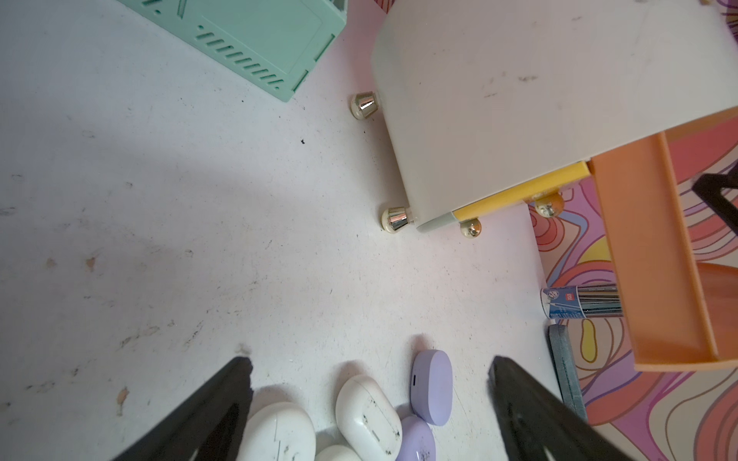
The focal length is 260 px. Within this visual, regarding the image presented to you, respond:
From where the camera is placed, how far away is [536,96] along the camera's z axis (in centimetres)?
14.7

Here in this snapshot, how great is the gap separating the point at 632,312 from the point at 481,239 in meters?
0.306

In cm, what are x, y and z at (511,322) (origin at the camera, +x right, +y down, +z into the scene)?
(24.4, 15.6, 44.8)

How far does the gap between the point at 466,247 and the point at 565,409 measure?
34.8 cm

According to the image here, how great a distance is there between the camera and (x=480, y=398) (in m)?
0.324

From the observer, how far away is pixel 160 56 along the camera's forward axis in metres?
0.169

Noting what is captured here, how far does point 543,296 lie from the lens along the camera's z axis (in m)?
0.593

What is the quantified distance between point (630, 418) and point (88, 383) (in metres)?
0.885

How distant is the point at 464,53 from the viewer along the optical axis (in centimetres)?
17.2

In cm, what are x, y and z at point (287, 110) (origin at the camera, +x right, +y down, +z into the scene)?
(-7.4, -9.7, 23.0)

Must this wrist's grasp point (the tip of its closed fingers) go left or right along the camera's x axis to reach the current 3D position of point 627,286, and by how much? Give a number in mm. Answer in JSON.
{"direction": "right", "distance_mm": 147}

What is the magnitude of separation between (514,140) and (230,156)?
0.190m

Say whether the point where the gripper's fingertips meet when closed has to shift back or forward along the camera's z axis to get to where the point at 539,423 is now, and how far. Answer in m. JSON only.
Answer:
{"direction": "back", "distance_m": 0.026}

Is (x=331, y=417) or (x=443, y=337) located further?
(x=443, y=337)

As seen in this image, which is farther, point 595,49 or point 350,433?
point 350,433

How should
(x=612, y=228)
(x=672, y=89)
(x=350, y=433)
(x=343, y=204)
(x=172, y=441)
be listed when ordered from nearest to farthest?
1. (x=172, y=441)
2. (x=672, y=89)
3. (x=612, y=228)
4. (x=350, y=433)
5. (x=343, y=204)

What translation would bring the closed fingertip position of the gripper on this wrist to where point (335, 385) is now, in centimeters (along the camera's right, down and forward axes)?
(-2.7, 6.3, 10.1)

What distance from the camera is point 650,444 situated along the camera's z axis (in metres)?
0.533

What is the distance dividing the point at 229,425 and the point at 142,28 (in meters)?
0.223

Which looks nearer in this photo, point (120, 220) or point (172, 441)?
point (172, 441)

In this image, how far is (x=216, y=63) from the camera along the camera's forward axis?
0.639 feet

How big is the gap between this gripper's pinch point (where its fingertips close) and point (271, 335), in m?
0.105

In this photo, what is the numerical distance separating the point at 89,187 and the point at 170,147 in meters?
0.044

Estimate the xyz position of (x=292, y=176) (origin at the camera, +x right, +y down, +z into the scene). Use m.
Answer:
(-0.065, -0.040, 0.217)

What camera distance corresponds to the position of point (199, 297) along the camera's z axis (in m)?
0.151

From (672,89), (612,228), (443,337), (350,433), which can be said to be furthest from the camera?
(443,337)

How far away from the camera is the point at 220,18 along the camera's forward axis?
0.553ft
